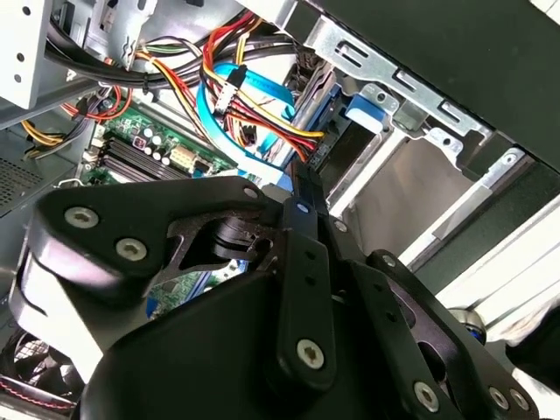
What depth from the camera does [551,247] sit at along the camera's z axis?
1.170 feet

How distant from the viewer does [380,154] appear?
164 mm

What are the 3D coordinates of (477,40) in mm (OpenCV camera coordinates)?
(68, -58, 118)

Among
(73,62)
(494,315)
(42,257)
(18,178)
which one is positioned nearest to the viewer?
(42,257)

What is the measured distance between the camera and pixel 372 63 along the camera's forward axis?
0.130 metres

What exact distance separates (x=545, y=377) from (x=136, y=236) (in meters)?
0.899

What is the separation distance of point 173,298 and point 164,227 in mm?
383

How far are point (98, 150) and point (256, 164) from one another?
22.1cm

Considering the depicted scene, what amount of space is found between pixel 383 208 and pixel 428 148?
57mm

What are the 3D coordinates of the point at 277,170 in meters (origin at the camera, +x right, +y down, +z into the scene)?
(-0.001, -0.017, 0.158)

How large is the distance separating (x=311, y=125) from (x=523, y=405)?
0.418 feet

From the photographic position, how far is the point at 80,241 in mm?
66

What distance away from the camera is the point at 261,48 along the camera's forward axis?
0.222 metres

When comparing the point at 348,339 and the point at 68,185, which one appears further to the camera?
the point at 68,185

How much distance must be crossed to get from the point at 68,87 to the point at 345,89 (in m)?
0.212

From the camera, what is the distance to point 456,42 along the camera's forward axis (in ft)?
0.391

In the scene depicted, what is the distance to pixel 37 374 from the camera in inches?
12.49

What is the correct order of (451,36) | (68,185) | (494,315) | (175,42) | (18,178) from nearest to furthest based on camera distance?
(451,36), (175,42), (18,178), (68,185), (494,315)

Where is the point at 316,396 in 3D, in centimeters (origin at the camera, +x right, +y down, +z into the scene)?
(0.7, 3.3, 6.0)

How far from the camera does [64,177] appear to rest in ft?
1.120

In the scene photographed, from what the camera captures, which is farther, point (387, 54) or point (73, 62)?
point (73, 62)

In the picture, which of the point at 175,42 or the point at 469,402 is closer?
the point at 469,402

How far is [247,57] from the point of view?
22.3 centimetres
